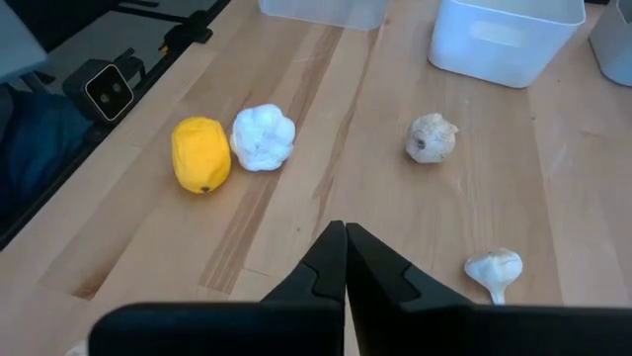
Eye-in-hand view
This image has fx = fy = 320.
Operator: To swap the places of the yellow lemon and the garlic bulb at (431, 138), which way in the image must the garlic bulb move, right or left?
Robot: Left.
Operator: If something is placed just left of the garlic bulb in the picture, is it on the side of the garlic bulb that faces the yellow lemon?
Robot: Yes.
